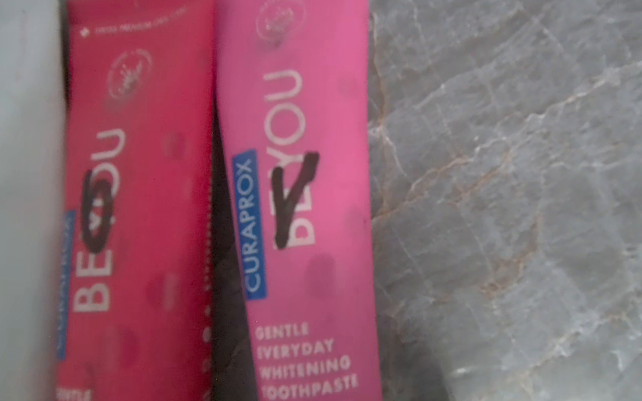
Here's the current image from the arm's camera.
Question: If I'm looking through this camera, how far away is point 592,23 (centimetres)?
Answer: approximately 9.9 cm

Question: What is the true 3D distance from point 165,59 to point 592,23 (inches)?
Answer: approximately 4.9 in

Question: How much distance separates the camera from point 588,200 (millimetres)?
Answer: approximately 95 mm

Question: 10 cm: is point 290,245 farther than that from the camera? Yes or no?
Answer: no

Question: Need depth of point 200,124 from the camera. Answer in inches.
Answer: approximately 3.7 in

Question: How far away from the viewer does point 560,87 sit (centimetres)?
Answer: approximately 9.8 cm

